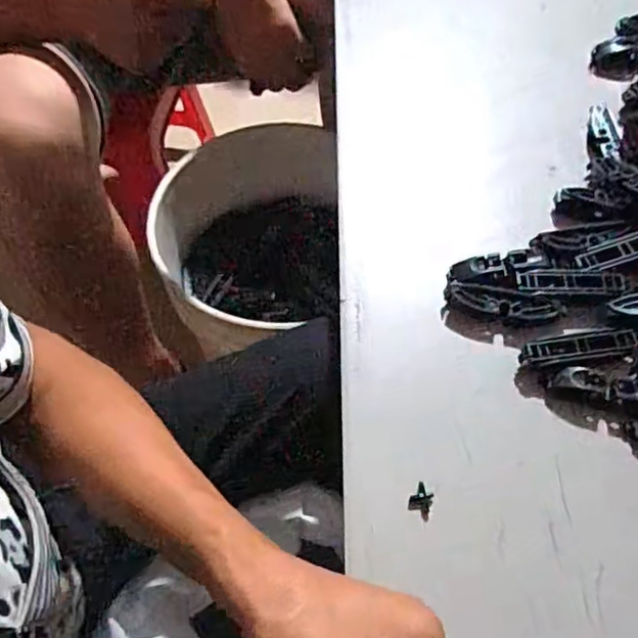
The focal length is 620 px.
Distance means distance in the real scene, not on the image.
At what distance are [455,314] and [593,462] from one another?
0.438 ft

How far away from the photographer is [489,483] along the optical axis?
0.378 meters

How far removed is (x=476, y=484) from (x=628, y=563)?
101 millimetres

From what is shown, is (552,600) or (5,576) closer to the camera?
(5,576)

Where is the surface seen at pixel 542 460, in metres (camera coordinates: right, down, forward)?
(0.144, 0.092, 0.378)

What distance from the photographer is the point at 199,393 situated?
1.646 ft

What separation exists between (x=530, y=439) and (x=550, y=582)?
3.53 inches

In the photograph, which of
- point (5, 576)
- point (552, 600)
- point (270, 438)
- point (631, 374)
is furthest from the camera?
point (270, 438)

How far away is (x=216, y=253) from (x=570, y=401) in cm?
54.4

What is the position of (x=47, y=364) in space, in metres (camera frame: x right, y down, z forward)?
(-0.147, 0.029, 0.354)

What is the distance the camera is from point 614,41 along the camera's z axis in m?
0.564

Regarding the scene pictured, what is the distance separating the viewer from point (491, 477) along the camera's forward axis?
0.379 meters

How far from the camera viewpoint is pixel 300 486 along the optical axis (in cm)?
48.8

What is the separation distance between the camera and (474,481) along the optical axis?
38.0 centimetres

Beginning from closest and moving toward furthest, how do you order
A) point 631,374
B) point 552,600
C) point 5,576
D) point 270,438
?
point 5,576, point 552,600, point 631,374, point 270,438

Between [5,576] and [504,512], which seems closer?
[5,576]

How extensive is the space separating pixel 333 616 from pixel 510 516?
158 mm

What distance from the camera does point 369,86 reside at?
593 millimetres

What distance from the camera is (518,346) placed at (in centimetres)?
41.2

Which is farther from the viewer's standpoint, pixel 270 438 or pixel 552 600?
pixel 270 438

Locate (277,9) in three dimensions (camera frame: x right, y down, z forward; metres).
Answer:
(-0.038, -0.315, 0.710)

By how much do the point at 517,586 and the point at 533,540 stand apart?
0.030 m

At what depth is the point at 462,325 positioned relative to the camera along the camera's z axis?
0.424 meters
